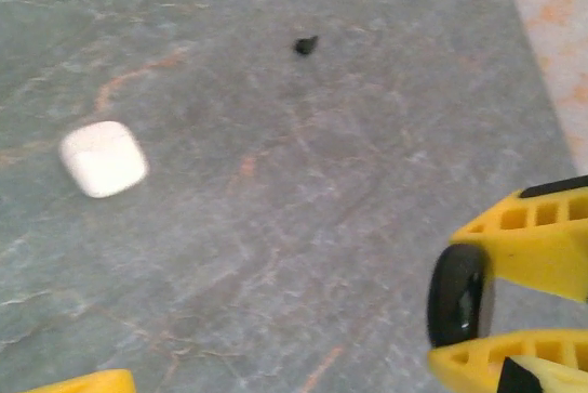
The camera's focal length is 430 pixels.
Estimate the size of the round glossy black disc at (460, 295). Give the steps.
Actual size: about 3.8 cm
Endpoints: (460, 244), (460, 341)
Size in pixels = 341 - 244 = 97 px
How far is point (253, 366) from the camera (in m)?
0.310
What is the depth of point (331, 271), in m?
0.366
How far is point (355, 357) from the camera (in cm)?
36.0
